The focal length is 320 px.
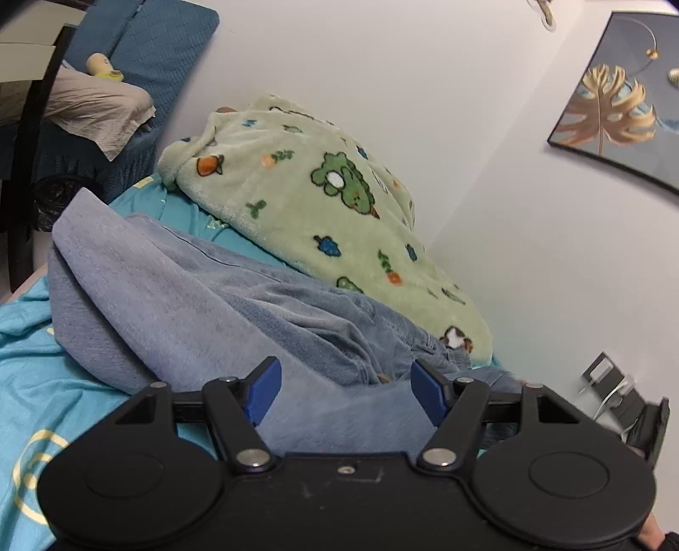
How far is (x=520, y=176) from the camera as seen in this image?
1008 mm

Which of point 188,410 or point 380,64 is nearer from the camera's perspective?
point 188,410

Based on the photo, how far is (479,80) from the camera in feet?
3.285

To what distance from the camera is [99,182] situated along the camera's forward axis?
611 millimetres

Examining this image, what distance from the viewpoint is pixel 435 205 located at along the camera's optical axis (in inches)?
50.27

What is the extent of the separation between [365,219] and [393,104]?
0.655m

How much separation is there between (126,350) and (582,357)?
0.879 m

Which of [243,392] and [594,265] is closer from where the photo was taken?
[243,392]

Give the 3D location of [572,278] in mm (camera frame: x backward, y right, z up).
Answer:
(-720, 628, 31)

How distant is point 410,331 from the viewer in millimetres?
544

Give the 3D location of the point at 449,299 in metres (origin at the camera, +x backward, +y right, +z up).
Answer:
(-0.753, 0.251, -0.024)

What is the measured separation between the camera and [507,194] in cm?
105.0

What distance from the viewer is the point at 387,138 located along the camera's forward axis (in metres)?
1.097

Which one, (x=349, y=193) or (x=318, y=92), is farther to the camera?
(x=318, y=92)

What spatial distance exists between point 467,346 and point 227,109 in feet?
3.388

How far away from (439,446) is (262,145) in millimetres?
674

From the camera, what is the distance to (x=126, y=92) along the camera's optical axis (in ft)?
1.738
